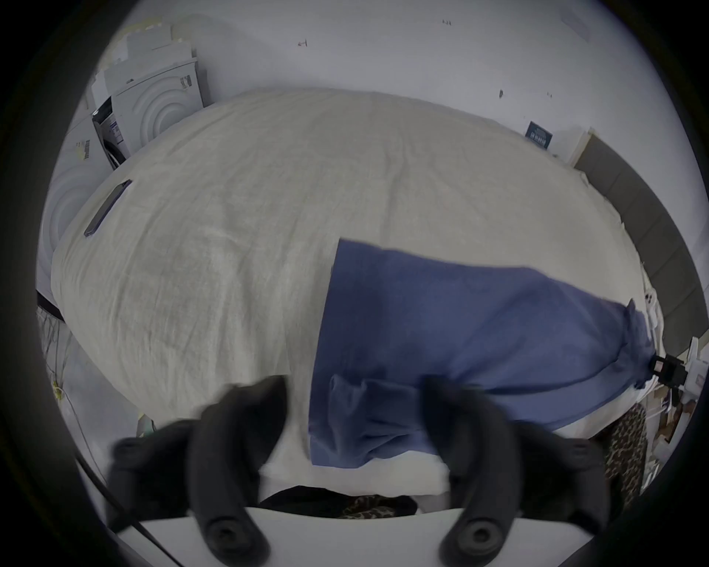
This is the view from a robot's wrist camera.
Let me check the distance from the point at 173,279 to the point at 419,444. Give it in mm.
253 millimeters
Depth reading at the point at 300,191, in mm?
217 millimeters
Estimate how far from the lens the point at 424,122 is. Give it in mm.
396 millimeters
